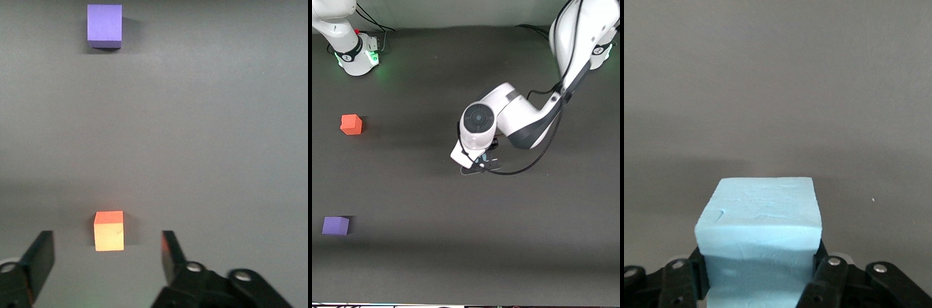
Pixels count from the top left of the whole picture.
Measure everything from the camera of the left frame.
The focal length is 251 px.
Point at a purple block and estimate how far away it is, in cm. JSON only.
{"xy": [104, 26], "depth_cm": 44.0}
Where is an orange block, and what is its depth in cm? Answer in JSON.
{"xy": [109, 231], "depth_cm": 52.1}
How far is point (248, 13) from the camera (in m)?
0.495
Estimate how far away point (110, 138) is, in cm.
54.2
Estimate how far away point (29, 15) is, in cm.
49.7
